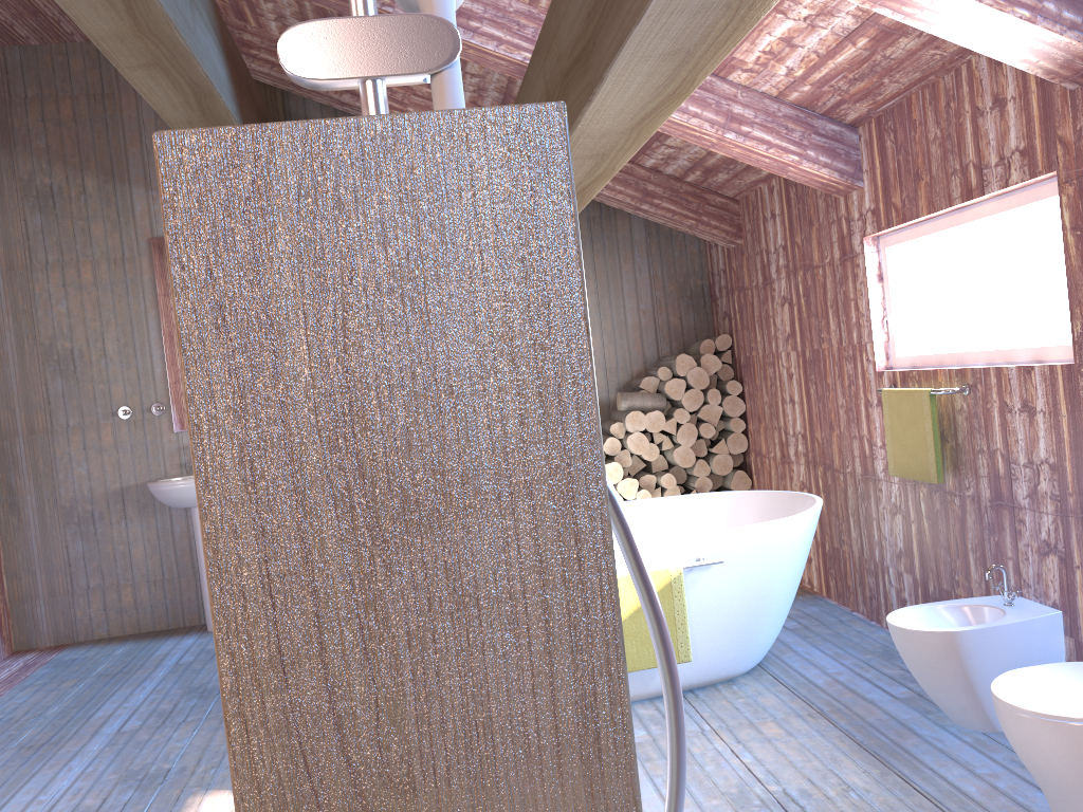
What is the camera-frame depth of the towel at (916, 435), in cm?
367.5
